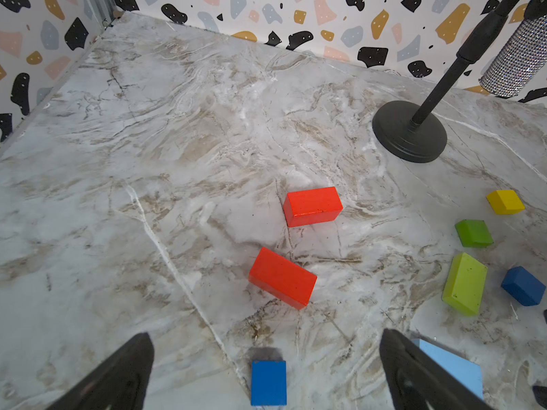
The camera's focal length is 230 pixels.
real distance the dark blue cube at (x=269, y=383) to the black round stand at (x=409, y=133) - 35.9cm.
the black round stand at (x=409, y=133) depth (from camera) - 35.7cm.
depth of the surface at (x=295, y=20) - 45.2cm.
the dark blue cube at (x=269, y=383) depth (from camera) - 18.9cm.
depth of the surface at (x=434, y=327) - 24.5cm.
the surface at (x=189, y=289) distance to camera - 22.9cm.
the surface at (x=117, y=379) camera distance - 7.0cm.
